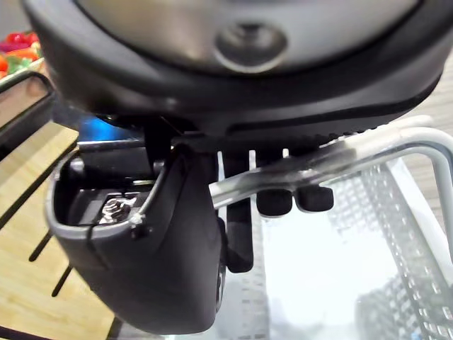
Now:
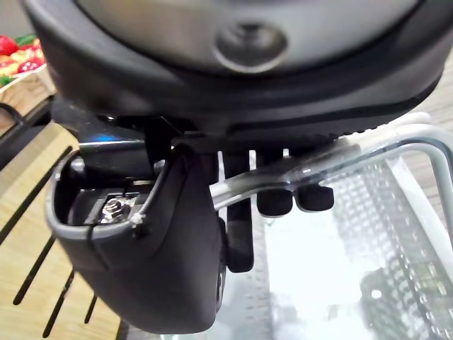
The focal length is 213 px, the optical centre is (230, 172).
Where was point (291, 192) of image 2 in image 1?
on the gripper
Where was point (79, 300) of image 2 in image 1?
hidden
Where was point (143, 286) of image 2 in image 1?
on the gripper
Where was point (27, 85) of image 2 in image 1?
hidden
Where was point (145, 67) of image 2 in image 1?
moved
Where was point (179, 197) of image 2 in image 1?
on the gripper
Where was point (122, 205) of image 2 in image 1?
on the gripper
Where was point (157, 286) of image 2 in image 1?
on the gripper
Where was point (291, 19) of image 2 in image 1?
on the gripper
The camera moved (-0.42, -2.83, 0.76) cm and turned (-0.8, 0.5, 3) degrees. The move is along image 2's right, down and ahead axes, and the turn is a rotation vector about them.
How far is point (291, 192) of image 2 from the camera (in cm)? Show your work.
Same point in image 1: it moves with the camera, so can't triangulate
Estimated depth ~ 11.5 cm
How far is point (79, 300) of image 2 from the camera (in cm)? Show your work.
Same point in image 1: hidden, so can't triangulate
Estimated depth ~ 52.8 cm
